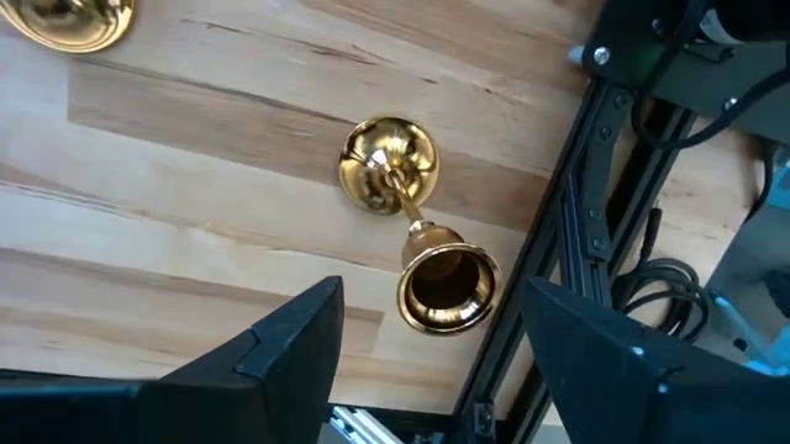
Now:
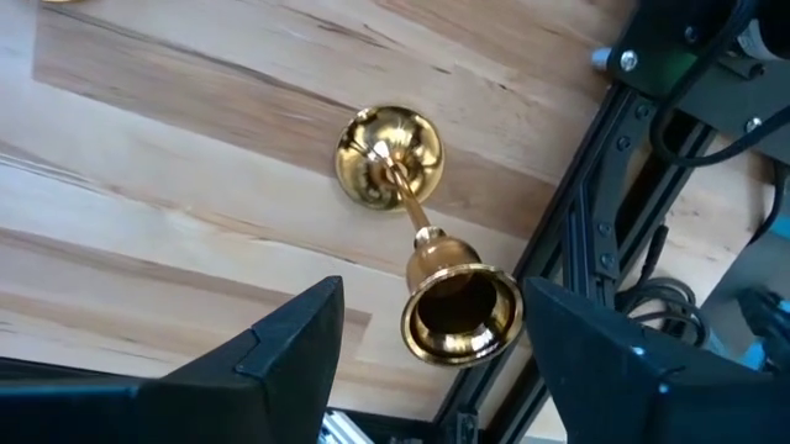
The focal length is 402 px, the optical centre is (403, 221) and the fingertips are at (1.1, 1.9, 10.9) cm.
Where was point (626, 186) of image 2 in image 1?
[615, 173]
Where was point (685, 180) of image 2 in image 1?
[672, 162]
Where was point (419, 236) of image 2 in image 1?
[412, 228]
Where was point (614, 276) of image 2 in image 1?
[607, 258]
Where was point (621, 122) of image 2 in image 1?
[601, 113]
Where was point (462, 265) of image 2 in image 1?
[446, 245]
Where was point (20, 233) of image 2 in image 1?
[62, 259]
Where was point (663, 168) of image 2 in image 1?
[649, 152]
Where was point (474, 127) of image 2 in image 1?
[465, 130]
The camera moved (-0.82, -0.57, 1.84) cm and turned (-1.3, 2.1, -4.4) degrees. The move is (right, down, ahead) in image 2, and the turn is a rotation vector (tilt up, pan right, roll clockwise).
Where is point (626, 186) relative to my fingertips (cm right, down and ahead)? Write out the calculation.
Match in image 1: (615, 173)
Lens distortion: small
Without the rotation = (615, 173) rotated by (1.3, -2.1, 4.4) degrees = (600, 180)
Parallax in x = 600 - 626 = -26 px
Pixels from centre = 600 - 403 = 197 px
Depth = (focal length * move right - pixels from centre * move ahead) / parallax = (402 * (-0.82) - 197 * 1.84) / (-26) = (-329.64 - 362.48) / (-26) = -692.12 / (-26) = 26.6 cm
Right of the camera = (x - centre x) * depth / focal length = (626 - 403) * 26.6 / 402 = 14.8 cm
Down from the camera = (y - centre y) * depth / focal length = (186 - 221) * 26.6 / 402 = -2.3 cm
Offset = (right, down, depth) - fingertips = (14.8, -2.3, 26.6) - (1.1, 1.9, 10.9) = (13.7, -4.2, 15.7) cm
Between the fingers? no
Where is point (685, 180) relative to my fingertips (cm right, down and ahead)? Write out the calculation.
Match in image 1: (672, 162)
Lens distortion: small
Without the rotation = (672, 162) rotated by (1.3, -2.1, 4.4) degrees = (656, 174)
Parallax in x = 656 - 685 = -29 px
Pixels from centre = 656 - 403 = 253 px
Depth = (focal length * move right - pixels from centre * move ahead) / parallax = (402 * (-0.82) - 253 * 1.84) / (-29) = (-329.64 - 465.52) / (-29) = -795.16 / (-29) = 27.4 cm
Right of the camera: about 19.5 cm
Down from the camera: about -2.8 cm
Offset = (right, down, depth) - fingertips = (19.5, -2.8, 27.4) - (1.1, 1.9, 10.9) = (18.4, -4.7, 16.5) cm
Between the fingers? no
